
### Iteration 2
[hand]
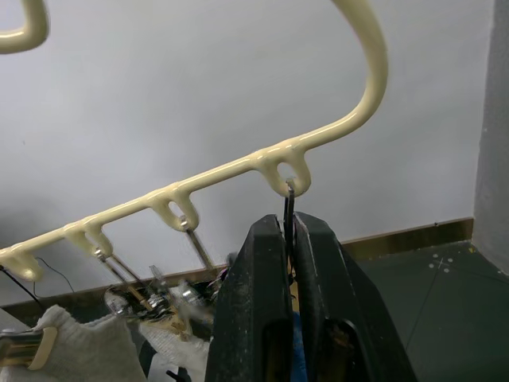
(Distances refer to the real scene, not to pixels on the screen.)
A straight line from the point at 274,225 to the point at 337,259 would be 2.2 cm long.

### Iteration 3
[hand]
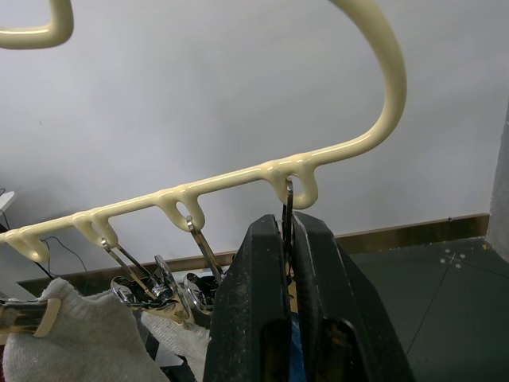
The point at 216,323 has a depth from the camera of 6.4 cm.
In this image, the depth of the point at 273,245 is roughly 7.8 cm.
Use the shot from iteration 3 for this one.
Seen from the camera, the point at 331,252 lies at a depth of 7.6 cm.
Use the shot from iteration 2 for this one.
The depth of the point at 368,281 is 7.0 cm.
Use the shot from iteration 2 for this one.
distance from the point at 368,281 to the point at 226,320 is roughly 3.2 cm
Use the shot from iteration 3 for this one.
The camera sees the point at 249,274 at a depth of 6.9 cm.
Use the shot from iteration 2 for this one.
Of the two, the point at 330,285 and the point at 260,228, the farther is the point at 260,228.
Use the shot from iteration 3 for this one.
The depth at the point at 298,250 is 8.4 cm.
